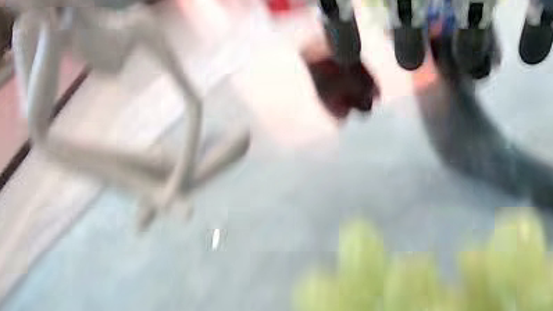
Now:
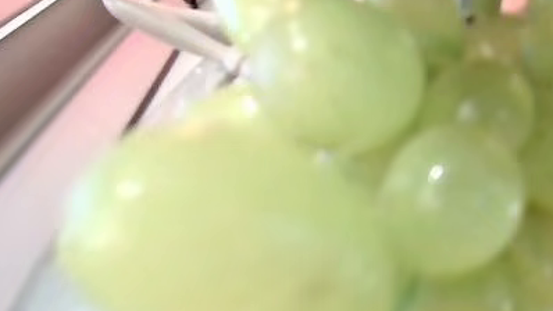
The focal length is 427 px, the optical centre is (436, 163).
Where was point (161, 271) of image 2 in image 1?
out of view
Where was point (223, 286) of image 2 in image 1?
out of view
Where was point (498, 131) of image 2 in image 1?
out of view
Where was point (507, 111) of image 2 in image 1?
out of view
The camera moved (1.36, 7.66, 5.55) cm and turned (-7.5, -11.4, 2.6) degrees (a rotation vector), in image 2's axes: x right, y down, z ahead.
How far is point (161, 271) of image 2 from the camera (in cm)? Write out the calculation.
Match in image 1: out of view, so can't triangulate
Estimated depth: about 6.5 cm
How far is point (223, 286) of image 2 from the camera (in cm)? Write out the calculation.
Match in image 1: out of view, so can't triangulate
Estimated depth: about 6.6 cm
